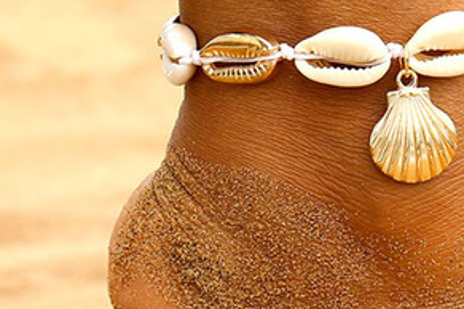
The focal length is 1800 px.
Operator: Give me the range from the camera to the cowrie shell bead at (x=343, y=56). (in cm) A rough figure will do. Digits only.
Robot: 35
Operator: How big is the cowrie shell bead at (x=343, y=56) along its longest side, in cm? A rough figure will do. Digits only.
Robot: 2
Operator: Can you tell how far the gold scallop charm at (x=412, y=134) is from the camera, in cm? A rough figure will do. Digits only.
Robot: 35
